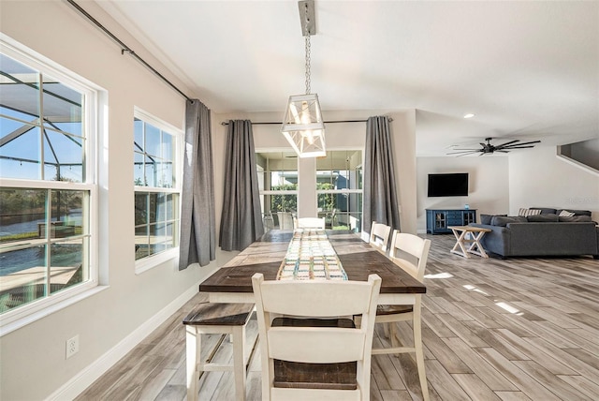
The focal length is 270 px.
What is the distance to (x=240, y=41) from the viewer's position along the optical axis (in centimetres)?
224

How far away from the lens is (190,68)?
2.72m

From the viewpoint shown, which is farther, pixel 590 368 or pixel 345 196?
pixel 345 196

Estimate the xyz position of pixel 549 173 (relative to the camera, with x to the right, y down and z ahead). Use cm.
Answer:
(677, -72, 724)

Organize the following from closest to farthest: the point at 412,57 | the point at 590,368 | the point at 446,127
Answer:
the point at 590,368 < the point at 412,57 < the point at 446,127

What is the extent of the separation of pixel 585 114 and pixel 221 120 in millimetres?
5744

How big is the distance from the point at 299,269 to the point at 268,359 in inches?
22.1

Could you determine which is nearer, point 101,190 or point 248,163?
point 101,190

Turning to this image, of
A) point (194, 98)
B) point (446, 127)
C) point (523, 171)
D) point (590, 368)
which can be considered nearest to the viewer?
point (590, 368)

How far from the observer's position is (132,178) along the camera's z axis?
2189 millimetres

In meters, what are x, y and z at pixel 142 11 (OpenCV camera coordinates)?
(-1.11, -1.33, 1.89)

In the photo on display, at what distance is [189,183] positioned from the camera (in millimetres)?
2984

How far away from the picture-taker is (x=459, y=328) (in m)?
2.36

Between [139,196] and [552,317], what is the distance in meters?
4.06

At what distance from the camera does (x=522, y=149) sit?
750 centimetres

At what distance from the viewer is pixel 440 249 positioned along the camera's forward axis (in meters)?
6.00

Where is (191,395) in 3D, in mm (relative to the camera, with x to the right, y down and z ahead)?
(-572, 1033, 1417)

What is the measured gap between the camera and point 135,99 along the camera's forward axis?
2.23 m

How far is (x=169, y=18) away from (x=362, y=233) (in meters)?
3.32

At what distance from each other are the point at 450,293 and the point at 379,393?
214cm

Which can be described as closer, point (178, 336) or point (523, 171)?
point (178, 336)

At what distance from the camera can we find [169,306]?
2.71 meters

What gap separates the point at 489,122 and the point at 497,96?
1.43 m
